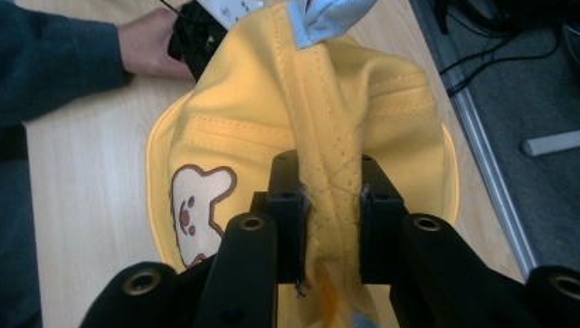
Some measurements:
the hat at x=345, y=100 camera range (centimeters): 9.3
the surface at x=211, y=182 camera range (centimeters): 12.0
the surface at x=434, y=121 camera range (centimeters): 13.8
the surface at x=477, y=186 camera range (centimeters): 47.1
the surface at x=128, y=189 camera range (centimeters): 37.5
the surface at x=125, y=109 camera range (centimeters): 39.8
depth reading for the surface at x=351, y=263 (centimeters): 8.5
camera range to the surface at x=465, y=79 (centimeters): 132.5
